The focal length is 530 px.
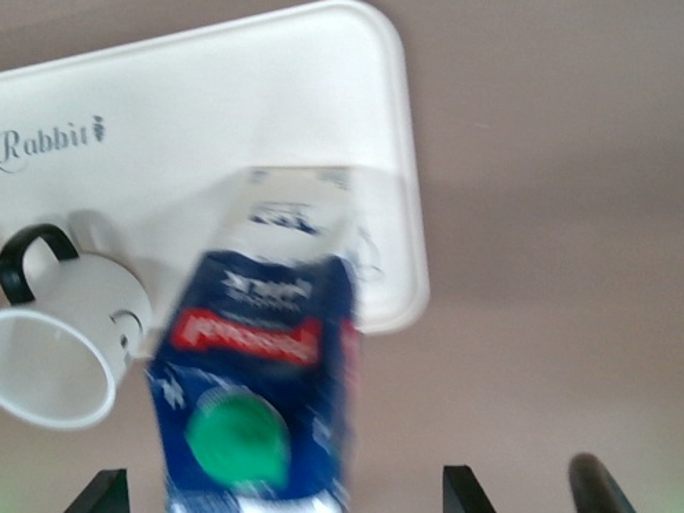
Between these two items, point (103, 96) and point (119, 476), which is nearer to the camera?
point (119, 476)

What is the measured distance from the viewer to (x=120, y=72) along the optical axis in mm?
318

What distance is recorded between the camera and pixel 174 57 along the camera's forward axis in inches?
12.34

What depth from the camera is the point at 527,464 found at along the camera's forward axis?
47.1cm

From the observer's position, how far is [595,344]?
406mm

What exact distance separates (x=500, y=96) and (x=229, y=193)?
0.179 metres

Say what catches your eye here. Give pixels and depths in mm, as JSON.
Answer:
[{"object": "tray", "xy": [196, 102], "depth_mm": 325}, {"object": "cup", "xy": [48, 348], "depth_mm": 350}, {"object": "milk", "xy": [256, 389], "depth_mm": 177}]

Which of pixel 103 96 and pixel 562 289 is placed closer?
pixel 103 96

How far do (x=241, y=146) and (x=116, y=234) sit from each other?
11.3 cm

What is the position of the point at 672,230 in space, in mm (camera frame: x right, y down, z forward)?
(218, -17, 359)

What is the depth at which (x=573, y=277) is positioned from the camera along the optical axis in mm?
380

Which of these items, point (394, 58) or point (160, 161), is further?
point (160, 161)

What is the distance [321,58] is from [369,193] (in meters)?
0.088

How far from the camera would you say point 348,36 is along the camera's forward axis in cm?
30.5

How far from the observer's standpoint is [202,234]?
368 millimetres

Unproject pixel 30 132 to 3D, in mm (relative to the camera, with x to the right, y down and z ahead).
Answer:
(-200, -79, 335)

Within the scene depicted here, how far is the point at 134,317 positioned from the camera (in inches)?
13.90

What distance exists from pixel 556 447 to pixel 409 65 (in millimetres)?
344
